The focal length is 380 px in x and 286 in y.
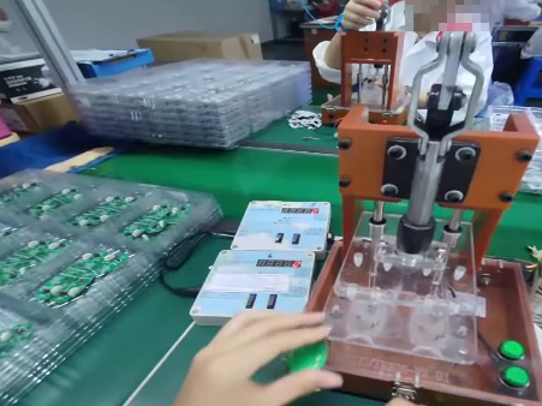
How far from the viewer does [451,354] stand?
0.26 m

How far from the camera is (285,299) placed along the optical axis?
1.281 feet

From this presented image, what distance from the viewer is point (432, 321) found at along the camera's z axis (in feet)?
0.94

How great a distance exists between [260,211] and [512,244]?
1.153 feet

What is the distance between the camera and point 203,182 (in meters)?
0.97

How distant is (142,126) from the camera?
923mm

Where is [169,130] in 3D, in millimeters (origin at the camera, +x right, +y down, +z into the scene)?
(-219, -215, 888)

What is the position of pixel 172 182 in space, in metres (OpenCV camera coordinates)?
(-0.246, -0.071, 1.014)

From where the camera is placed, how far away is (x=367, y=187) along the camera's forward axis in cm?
26.3

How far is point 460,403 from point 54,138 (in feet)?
3.64

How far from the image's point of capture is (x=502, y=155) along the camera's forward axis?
213 millimetres

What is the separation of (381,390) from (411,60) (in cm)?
110.8

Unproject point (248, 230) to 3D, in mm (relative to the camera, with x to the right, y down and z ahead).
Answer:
(-27, 48, 508)

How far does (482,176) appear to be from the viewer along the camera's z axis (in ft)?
0.75

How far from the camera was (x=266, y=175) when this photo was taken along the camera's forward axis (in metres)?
0.87
